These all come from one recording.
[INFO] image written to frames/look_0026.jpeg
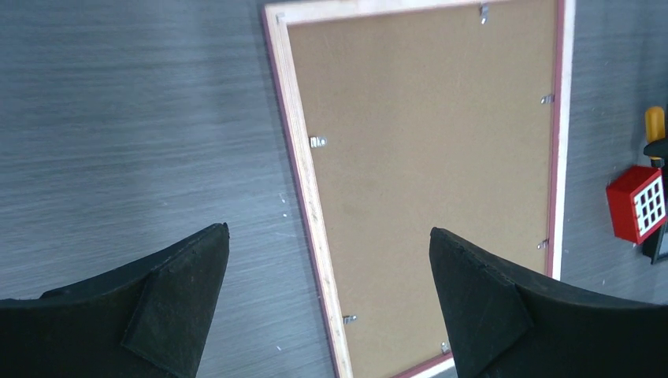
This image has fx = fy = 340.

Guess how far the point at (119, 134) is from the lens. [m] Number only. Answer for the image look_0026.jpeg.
0.262
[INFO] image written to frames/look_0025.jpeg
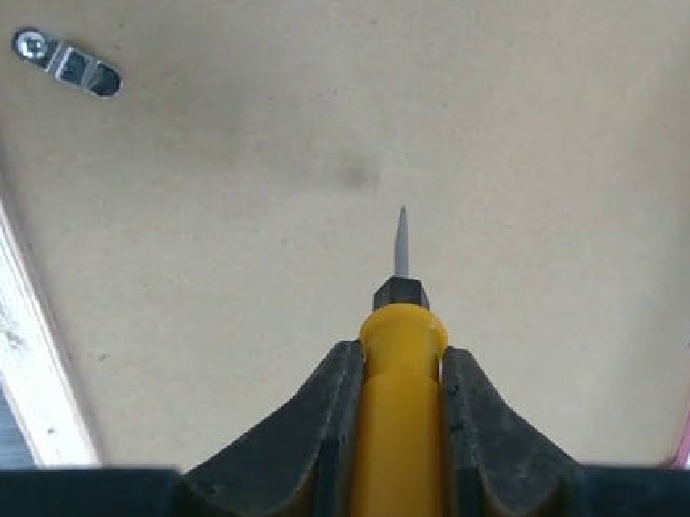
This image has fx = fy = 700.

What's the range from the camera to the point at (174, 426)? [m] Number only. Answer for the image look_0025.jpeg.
0.229
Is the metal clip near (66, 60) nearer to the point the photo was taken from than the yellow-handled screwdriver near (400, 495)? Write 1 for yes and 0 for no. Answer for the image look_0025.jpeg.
0
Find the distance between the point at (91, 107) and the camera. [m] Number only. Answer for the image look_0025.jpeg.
0.171
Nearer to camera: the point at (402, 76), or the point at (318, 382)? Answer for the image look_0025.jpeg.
point at (318, 382)
